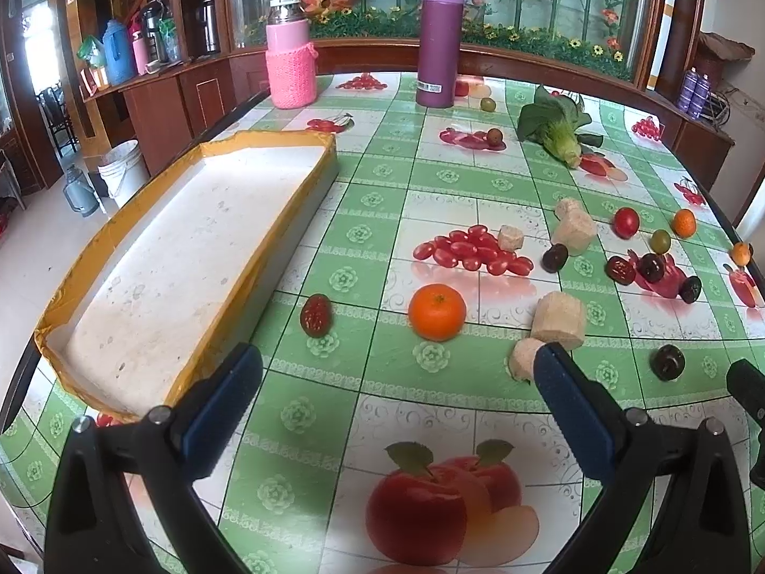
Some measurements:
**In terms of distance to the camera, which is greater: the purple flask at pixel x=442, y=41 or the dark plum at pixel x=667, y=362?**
The purple flask

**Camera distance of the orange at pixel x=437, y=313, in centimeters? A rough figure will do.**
19 cm

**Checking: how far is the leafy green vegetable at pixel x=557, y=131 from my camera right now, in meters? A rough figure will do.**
0.36 m

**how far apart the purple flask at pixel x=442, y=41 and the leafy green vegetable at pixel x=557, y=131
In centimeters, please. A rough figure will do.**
21 cm

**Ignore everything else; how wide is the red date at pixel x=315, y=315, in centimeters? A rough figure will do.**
2 cm

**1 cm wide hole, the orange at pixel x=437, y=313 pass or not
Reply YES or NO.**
NO

